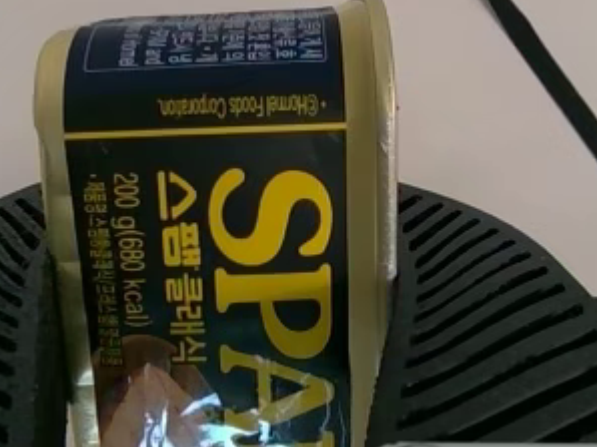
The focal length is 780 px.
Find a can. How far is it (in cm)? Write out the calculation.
Position in the image: (221, 175)
Opposite edges: (63, 306), (394, 274)
Apparent span = sqrt((394 - 63)^2 + (306 - 274)^2) = 333 px
Physical span ≈ 4.7 cm
Depth = focal length * physical span / apparent span = 780 * 4.7 / 333 = 11.0 cm
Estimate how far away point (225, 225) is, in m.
0.108
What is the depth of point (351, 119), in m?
0.106
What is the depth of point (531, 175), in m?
0.445
